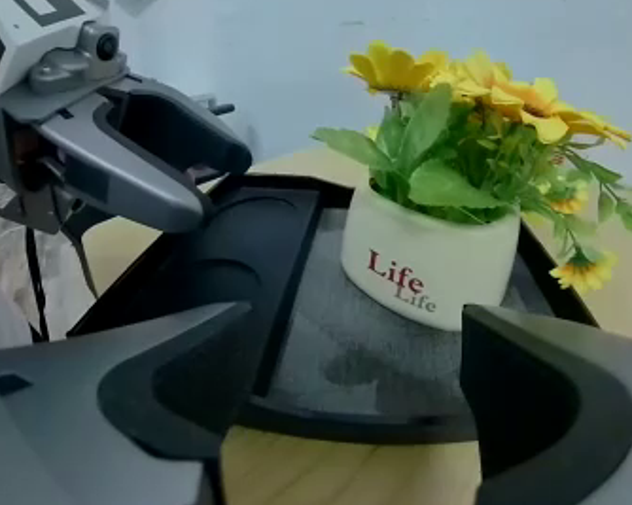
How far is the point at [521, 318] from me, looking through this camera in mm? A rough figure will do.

Estimated at 68 mm.

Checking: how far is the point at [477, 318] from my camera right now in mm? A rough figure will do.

I'd say 78 mm.

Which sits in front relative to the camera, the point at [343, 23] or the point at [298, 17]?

The point at [343, 23] is the nearer one.

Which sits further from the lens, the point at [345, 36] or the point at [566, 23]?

The point at [345, 36] is more distant.

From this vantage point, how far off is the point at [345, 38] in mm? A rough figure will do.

Its depth is about 563 mm.

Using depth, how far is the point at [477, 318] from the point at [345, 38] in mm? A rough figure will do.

It's about 719 mm.

